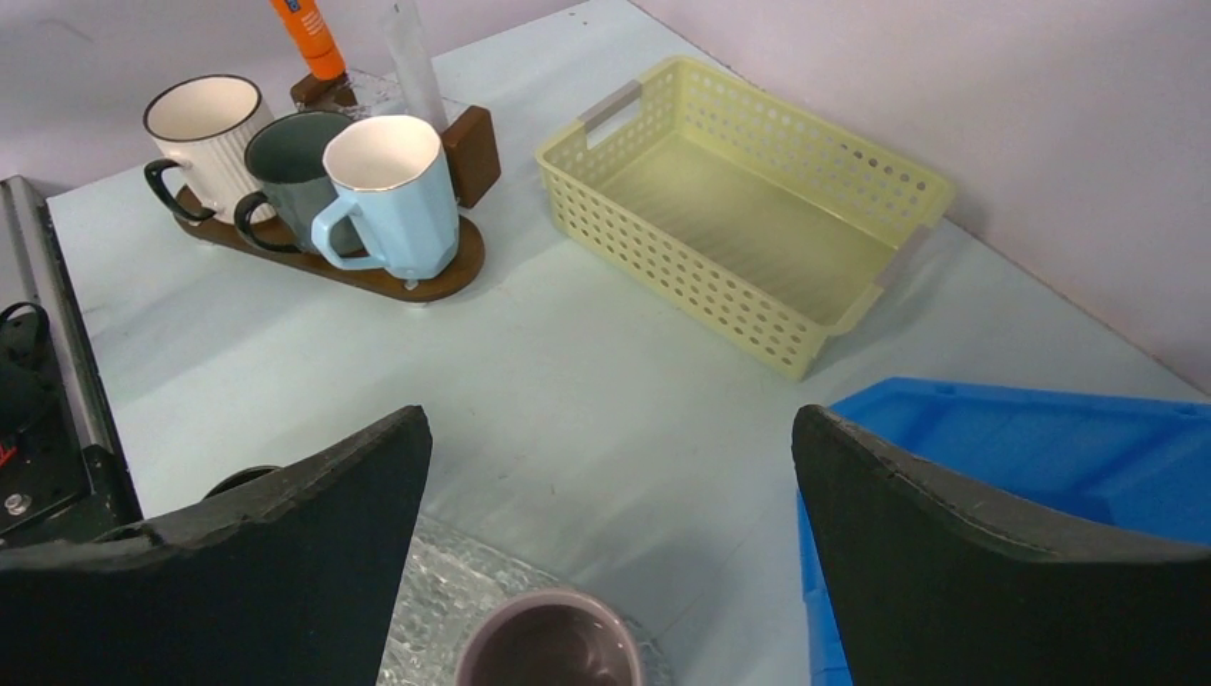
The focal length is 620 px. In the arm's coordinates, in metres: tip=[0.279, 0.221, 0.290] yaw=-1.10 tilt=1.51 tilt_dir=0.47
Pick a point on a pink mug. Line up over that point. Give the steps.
Pink mug: at (553, 649)
Where the gripper would land: (621, 641)
Offset right in the image ≈ -0.041 m
Offset up in the image ≈ -0.007 m
Image right, in the arm's axes = (cos(yaw), sin(yaw)) = (cos(-1.10), sin(-1.10)) = (0.454, -0.891)
Image up, in the arm's axes = (-sin(yaw), cos(yaw)) = (0.891, 0.454)
Move = offset right × image right + offset up × image up = -0.041 × (0.454, -0.891) + (-0.007) × (0.891, 0.454) = (-0.025, 0.033) m
New position = tip + move = (0.279, 0.221) + (-0.025, 0.033) = (0.254, 0.254) m
Distance to move = √((-0.025)² + 0.033²) = 0.041 m
Lined up to begin with (within 0.02 m)? 0.041 ≥ 0.02, so no
